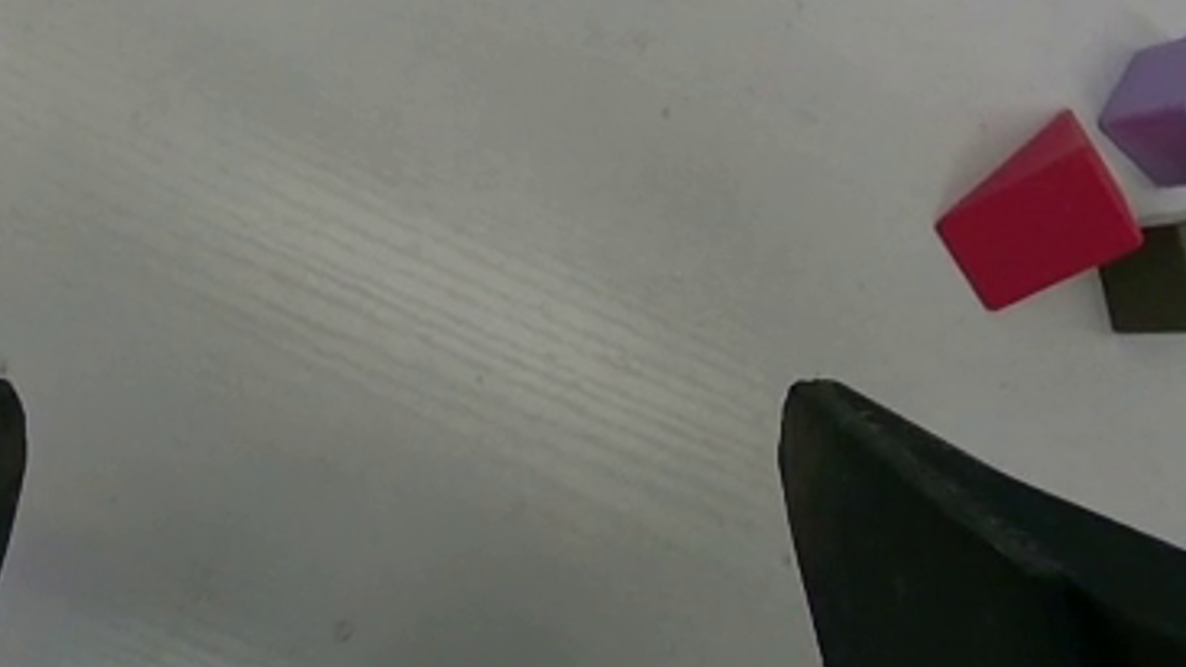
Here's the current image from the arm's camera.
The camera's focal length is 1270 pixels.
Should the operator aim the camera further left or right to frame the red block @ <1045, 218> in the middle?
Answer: Right.
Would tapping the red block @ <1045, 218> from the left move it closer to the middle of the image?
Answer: No.
